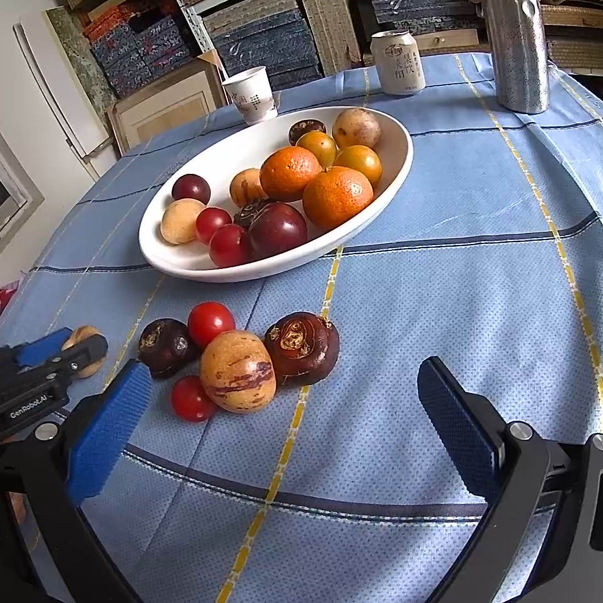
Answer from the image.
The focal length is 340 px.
Is the 2.3cm opening of the gripper wide enough for the tan-orange fruit at pixel column 339, row 192?
1. Yes 2. No
-> 2
The tan-orange fruit at pixel column 339, row 192 stays where it is. Does the red tomato at pixel column 209, row 319 need to be moved left or right to reach it?
1. right 2. left
-> 1
How does the tan-orange fruit at pixel column 339, row 192 compare with the plate at pixel column 249, row 148 in distance from the camera? Pick closer or farther.
1. farther 2. closer
-> 2
